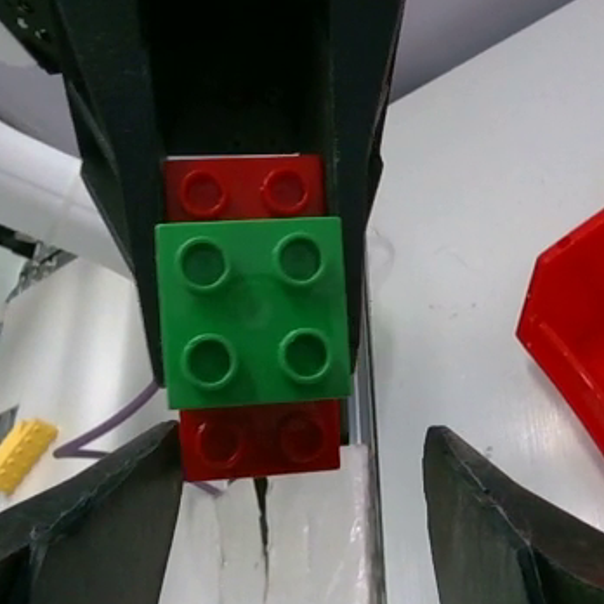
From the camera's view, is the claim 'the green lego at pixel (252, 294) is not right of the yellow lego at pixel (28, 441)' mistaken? yes
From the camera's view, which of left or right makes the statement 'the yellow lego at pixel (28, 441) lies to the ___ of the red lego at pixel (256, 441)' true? left
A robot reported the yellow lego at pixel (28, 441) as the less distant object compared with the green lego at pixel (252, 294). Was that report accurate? no
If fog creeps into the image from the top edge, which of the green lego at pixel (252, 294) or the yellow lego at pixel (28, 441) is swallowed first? the green lego
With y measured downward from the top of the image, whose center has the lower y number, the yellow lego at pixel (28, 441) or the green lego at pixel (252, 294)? the green lego
